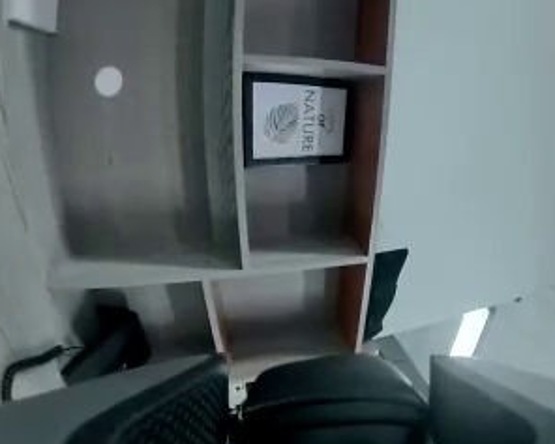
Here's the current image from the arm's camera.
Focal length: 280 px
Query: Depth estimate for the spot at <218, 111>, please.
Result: Approx. 46.7 cm
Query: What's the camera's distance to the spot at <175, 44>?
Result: Approx. 42.5 cm
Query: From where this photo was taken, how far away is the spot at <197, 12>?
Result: Approx. 40.9 cm
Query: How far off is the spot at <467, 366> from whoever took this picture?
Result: Approx. 8.5 cm
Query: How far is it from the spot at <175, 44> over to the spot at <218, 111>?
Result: Approx. 13.7 cm
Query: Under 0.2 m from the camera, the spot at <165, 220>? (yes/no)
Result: No
